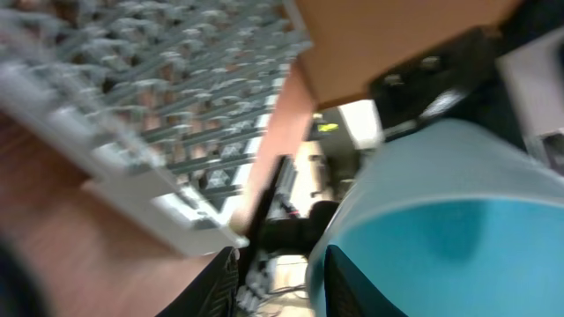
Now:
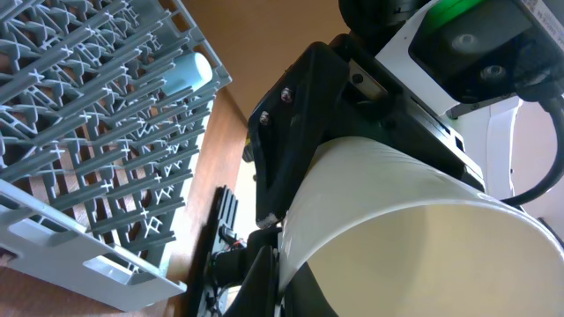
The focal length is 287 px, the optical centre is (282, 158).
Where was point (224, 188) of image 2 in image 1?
[286, 158]
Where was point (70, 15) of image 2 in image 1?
out of view
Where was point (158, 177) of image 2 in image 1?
[227, 129]
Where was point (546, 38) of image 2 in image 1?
moved
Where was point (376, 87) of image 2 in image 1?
moved
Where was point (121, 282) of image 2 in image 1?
[184, 225]
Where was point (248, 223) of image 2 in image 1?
[304, 197]
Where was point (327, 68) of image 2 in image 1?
moved
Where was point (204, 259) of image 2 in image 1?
[260, 222]
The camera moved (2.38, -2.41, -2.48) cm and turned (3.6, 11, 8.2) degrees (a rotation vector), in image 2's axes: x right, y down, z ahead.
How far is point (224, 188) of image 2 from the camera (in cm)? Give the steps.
Same point in image 1: (286, 158)
Lens distortion: small
With the camera's turn undone = (286, 158) rotated by (-3.6, -11, -8.2) degrees = (232, 180)
Parallax in x = 232 − 224 = 8 px, too small to triangulate
Depth ≈ 67.0 cm
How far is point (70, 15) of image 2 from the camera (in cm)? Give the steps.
Same point in image 1: out of view, so can't triangulate
Depth ≈ 39.9 cm
